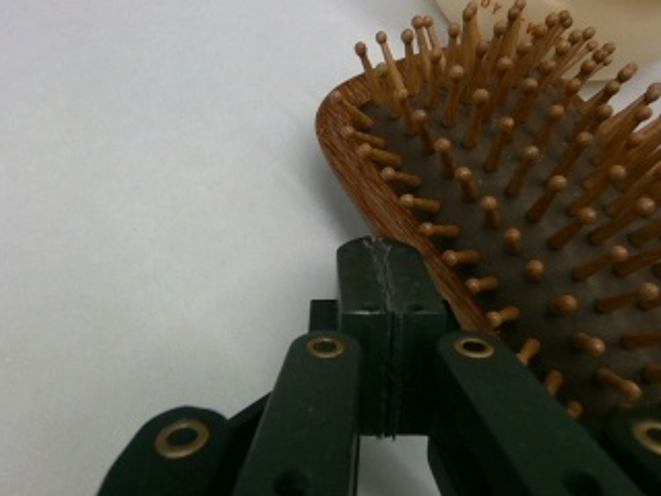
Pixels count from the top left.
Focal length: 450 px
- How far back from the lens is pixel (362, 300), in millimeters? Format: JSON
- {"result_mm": 74}
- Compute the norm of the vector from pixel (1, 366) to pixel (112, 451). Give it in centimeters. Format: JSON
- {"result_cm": 3.1}
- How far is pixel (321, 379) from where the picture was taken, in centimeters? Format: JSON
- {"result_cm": 6.1}
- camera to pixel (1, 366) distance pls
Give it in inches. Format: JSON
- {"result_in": 3.8}
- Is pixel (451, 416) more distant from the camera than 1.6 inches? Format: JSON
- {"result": true}
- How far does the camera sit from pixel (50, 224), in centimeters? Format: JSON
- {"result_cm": 11.3}
